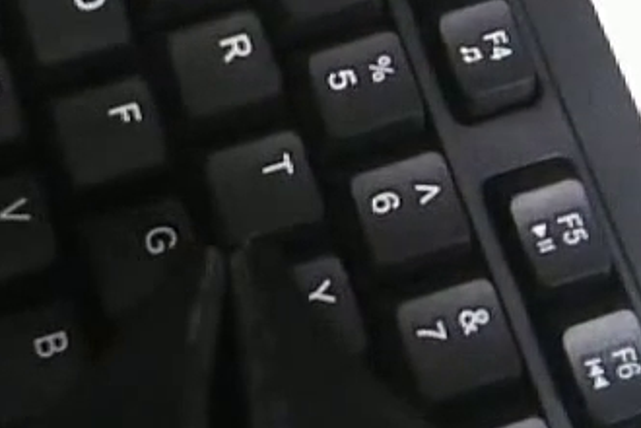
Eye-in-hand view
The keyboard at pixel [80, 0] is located 6.0 centimetres from the end effector's fingertips.
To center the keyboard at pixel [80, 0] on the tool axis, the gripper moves 2.2 centimetres left and 3.6 centimetres up.
